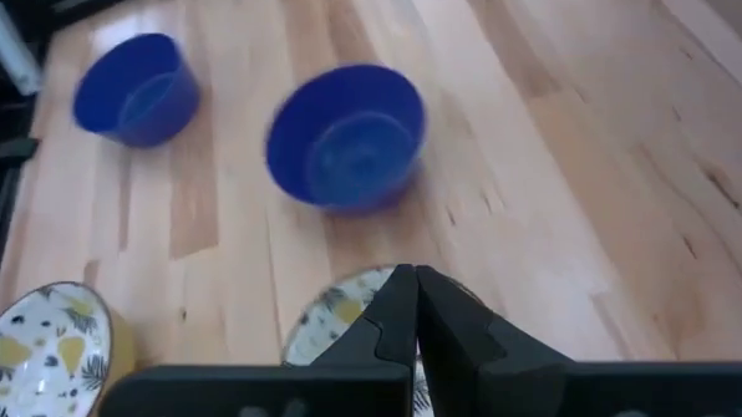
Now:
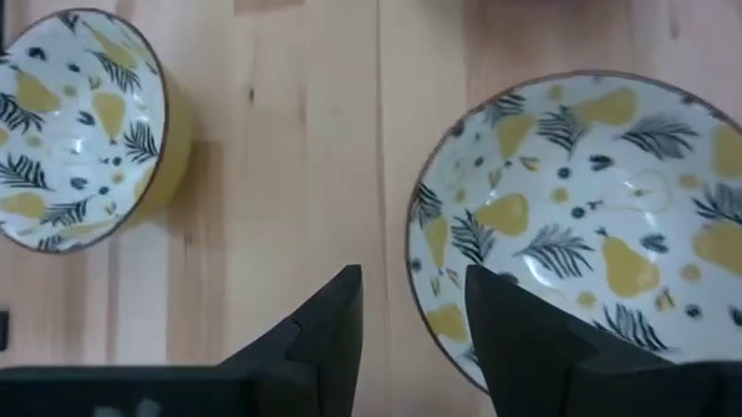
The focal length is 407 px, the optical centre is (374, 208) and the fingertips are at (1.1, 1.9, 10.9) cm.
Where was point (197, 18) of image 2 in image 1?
[143, 267]
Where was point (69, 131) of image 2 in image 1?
[35, 375]
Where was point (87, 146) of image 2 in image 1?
[49, 384]
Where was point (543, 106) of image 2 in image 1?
[359, 291]
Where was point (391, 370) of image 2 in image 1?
out of view
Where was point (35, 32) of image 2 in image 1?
[18, 306]
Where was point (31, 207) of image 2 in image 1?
out of view
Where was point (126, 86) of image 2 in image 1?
[86, 328]
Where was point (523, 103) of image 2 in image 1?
[344, 294]
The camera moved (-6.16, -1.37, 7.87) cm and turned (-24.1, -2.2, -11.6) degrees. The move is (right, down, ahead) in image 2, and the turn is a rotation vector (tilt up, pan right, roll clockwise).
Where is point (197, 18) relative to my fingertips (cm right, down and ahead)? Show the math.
Match in image 1: (143, 267)
Lens distortion: small
With the camera's turn undone = (143, 267) rotated by (24.1, 2.2, 11.6) degrees = (162, 45)
Shift in x = 162 - 197 = -35 px
Pixels from centre = 162 - 374 = -212 px
Depth = (focal length × move right - pixels from centre × move ahead) / shift = (407 × (-6.16) - (-212) × 7.87) / (-35) = (-2507.12 - (-1668.44)) / (-35) = -838.68 / (-35) = 24.0 cm
Right of the camera ≈ -10.6 cm
Down from the camera ≈ -11.4 cm
From the fingertips = (right, down, depth) - fingertips = (-10.6, -11.4, 24.0) - (1.1, 1.9, 10.9) = (-11.7, -13.3, 13.1) cm
Is that point where the fingertips would close? no
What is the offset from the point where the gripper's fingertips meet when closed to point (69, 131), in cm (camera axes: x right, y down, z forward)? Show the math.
Match in image 1: (35, 375)
Lens distortion: small
With the camera's turn undone = (35, 375) rotated by (24.1, 2.2, 11.6) degrees = (66, 131)
Shift in x = 66 - 69 = -3 px, too small to triangulate
Estimated depth ≈ 24.3 cm
Right of the camera ≈ -18.5 cm
Down from the camera ≈ -4.7 cm
From the fingertips = (right, down, depth) - fingertips = (-18.5, -4.7, 24.3) - (1.1, 1.9, 10.9) = (-19.6, -6.6, 13.4) cm
Is that point where the fingertips would close? no
